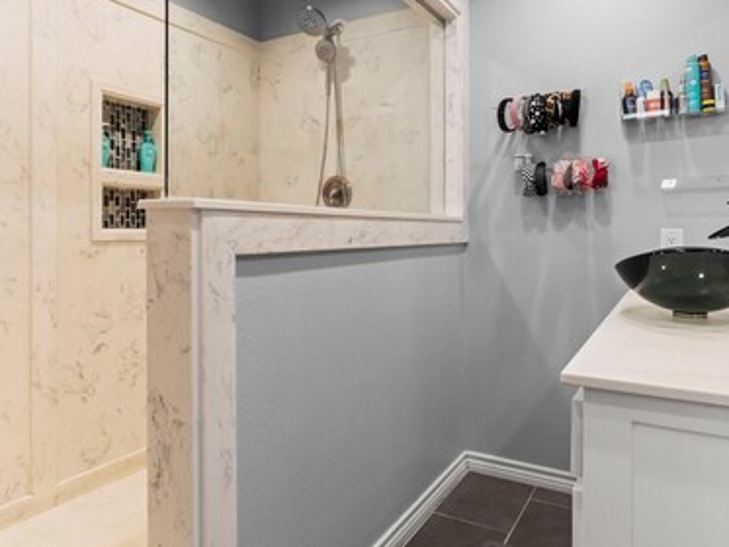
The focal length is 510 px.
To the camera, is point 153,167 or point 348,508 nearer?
point 348,508

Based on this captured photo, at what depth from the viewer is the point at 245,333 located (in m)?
1.21

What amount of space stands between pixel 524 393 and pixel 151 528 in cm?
179

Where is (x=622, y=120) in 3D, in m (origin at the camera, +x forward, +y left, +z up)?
(2.17, -1.10, 0.66)

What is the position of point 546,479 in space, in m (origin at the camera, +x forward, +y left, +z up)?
(2.40, -0.83, -0.94)

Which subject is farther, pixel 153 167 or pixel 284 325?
pixel 153 167

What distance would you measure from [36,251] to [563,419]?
8.01ft

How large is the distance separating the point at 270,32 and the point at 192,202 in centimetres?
80

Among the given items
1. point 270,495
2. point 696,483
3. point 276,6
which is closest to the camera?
point 696,483

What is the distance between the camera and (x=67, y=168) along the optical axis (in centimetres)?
229

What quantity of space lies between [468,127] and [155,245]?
179 centimetres

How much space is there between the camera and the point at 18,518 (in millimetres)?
2156

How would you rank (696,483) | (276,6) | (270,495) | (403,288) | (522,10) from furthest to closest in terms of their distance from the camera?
(522,10), (403,288), (276,6), (270,495), (696,483)

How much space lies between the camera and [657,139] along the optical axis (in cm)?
212

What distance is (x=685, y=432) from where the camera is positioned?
0.85 metres

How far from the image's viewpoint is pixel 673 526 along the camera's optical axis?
0.86 metres

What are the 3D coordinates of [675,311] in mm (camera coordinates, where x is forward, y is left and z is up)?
(1448, -871, -105)

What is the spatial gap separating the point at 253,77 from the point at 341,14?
0.55m

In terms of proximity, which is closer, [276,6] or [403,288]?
[276,6]

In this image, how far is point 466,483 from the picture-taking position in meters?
2.45

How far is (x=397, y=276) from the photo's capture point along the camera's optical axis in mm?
1891

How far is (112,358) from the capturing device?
250cm

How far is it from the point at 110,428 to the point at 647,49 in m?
2.97
